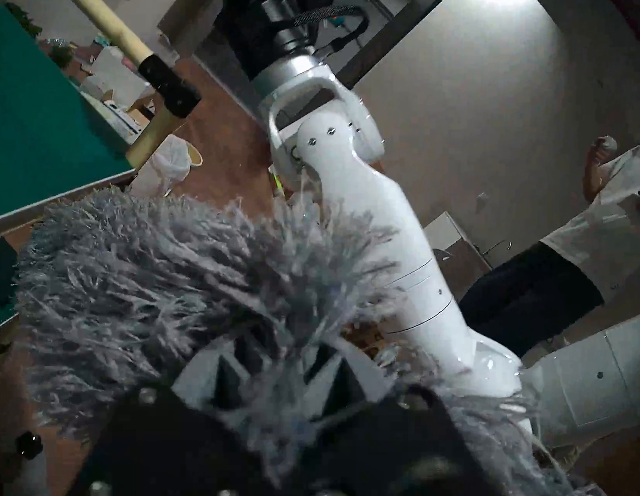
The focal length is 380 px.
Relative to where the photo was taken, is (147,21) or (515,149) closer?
(147,21)

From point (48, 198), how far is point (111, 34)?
0.226 metres

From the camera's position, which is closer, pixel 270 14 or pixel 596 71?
pixel 270 14

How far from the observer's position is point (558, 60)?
11.779 ft

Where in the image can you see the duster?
(187,294)

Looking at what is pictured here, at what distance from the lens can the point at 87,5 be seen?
38.1cm

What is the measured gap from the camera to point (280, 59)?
33.8 centimetres

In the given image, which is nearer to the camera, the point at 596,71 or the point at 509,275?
the point at 509,275

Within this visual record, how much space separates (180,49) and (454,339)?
3.894 metres

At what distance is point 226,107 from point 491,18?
2.841m

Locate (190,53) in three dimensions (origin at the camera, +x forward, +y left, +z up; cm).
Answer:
(357.5, 132.5, 201.5)

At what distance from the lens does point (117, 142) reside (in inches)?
17.73

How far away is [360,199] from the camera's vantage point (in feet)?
1.091

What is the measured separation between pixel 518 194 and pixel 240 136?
9.809ft

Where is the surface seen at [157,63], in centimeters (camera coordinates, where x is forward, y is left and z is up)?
(40.2, 19.0, 21.6)

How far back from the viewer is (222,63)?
465.6cm

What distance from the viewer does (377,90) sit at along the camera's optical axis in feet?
12.020

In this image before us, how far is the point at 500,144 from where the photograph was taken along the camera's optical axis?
384.6 centimetres
